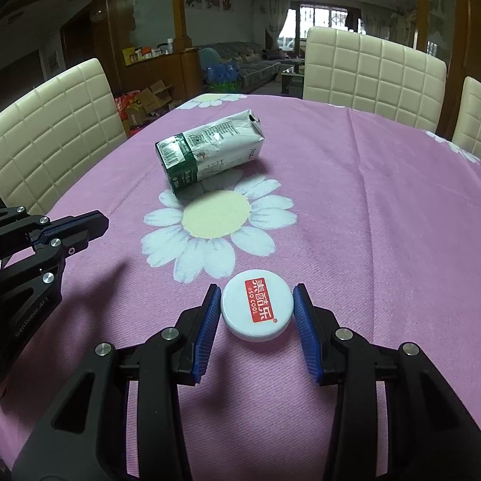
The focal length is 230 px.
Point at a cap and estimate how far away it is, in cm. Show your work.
Pixel: (256, 301)
Edges: (221, 305), (293, 305)
Span in pixels = 293 - 221 = 72 px
True span ≈ 3.5 cm
Distance = focal length * true span / span in pixels = 230 * 3.5 / 72 = 11.2 cm
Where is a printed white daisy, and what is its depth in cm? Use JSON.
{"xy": [197, 221], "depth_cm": 18.8}
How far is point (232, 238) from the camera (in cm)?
17.5
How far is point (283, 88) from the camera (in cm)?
260.6
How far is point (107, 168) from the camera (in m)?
0.263
